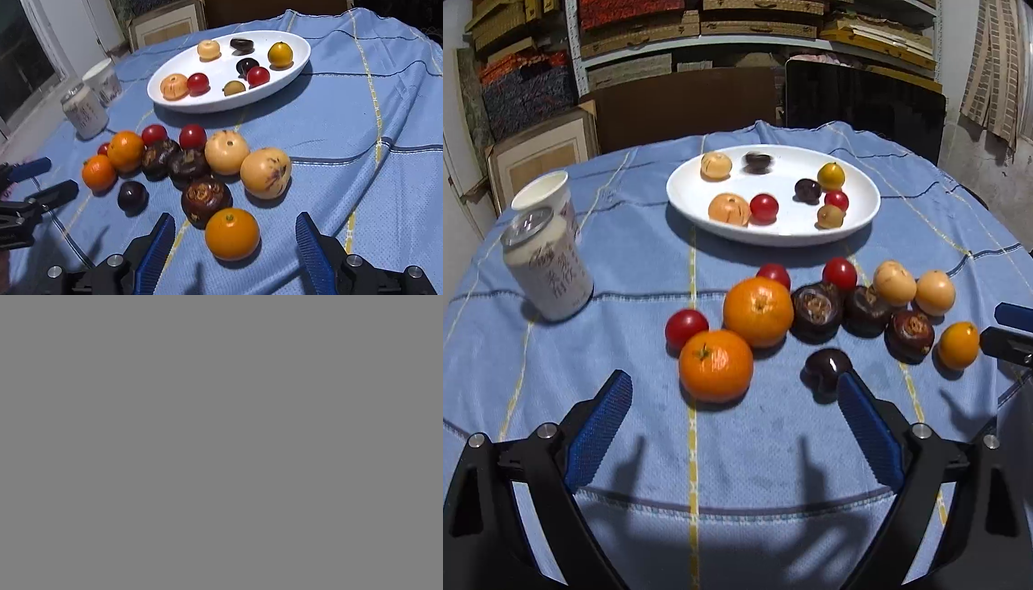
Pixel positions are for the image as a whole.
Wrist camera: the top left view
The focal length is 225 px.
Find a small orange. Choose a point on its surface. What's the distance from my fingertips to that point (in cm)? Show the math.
Where the fingertips would meet: at (238, 220), depth ≈ 12.9 cm
Small orange: at (232, 233), depth ≈ 13.4 cm
Ahead = object depth - fingertip depth = 13.4 - 12.9 = 0.5 cm
Right of the fingertips ≈ -0.4 cm
Down from the fingertips ≈ 1.0 cm
Distance = sqrt(ahead^2 + right^2 + down^2) = sqrt(0.5^2 + (-0.4)^2 + 1.0^2) = 1.2 cm
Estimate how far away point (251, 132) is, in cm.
24.0
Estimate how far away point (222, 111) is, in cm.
28.0
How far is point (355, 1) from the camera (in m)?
0.81
